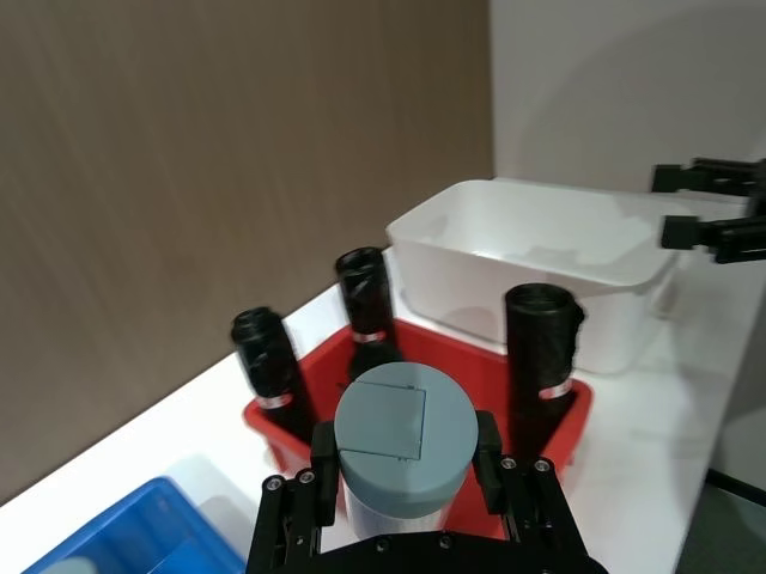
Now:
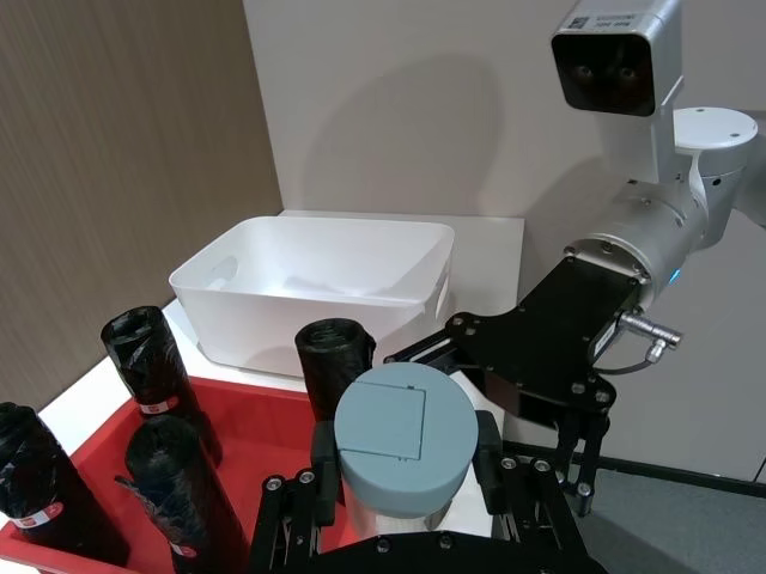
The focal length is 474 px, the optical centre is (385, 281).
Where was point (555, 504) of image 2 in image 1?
on the gripper
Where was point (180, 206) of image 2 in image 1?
[402, 164]
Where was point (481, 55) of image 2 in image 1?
out of view
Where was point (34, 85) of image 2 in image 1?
[304, 50]
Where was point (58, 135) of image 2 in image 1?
[315, 94]
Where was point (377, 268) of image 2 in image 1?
[590, 244]
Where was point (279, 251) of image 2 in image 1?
[488, 215]
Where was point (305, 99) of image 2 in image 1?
[536, 62]
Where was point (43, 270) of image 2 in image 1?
[291, 209]
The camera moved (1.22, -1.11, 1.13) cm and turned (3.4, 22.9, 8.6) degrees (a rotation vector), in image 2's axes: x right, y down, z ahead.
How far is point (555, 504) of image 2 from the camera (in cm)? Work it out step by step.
Match in image 1: it moves with the camera, so can't triangulate
Depth by eye ≈ 14.5 cm
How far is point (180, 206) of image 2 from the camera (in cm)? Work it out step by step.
Match in image 1: (402, 164)
Lens distortion: small
Without the rotation = (402, 164) rotated by (-3.4, -22.9, -8.6) degrees = (189, 200)
Shift in x = 189 − 180 = 9 px, too small to triangulate
Depth by eye ≈ 71.8 cm
